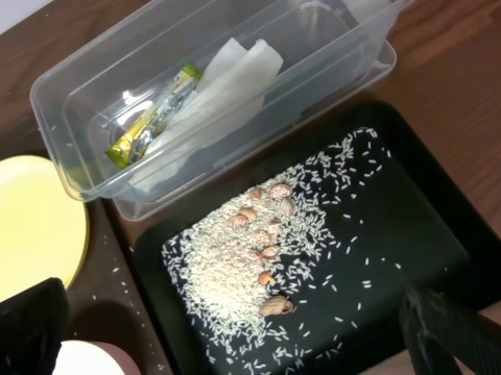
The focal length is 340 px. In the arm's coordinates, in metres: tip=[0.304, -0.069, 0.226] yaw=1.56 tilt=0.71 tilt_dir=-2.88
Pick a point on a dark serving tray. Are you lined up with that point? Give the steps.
Dark serving tray: pixel (424, 230)
Spot straight below the gripper: (286, 285)
Offset right in the image ≈ 0.122 m
Offset up in the image ≈ 0.048 m
Image right, in the arm's axes = (cos(yaw), sin(yaw)) = (cos(1.56), sin(1.56)) = (0.011, 1.000)
Image up, in the arm's axes = (-sin(yaw), cos(yaw)) = (-1.000, 0.011)
Move = offset right · image right + offset up · image up = 0.122 · (0.011, 1.000) + 0.048 · (-1.000, 0.011) = (-0.047, 0.123) m
Target = tip + move = (0.304, -0.069) + (-0.047, 0.123) = (0.257, 0.054) m
Length of the move = √((-0.047)² + 0.123²) = 0.132 m
Lined up (within 0.02 m)? 0.132 ≥ 0.02, so no
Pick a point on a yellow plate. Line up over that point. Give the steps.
Yellow plate: pixel (16, 234)
Spot straight below the gripper: (286, 285)
Offset right in the image ≈ -0.305 m
Offset up in the image ≈ 0.050 m
Image right, in the arm's axes = (cos(yaw), sin(yaw)) = (cos(1.56), sin(1.56)) = (0.011, 1.000)
Image up, in the arm's axes = (-sin(yaw), cos(yaw)) = (-1.000, 0.011)
Move = offset right · image right + offset up · image up = -0.305 · (0.011, 1.000) + 0.050 · (-1.000, 0.011) = (-0.053, -0.304) m
Target = tip + move = (0.304, -0.069) + (-0.053, -0.304) = (0.251, -0.373) m
Length of the move = √((-0.053)² + (-0.304)²) = 0.309 m
Already lined up (within 0.02 m)? 0.309 ≥ 0.02, so no
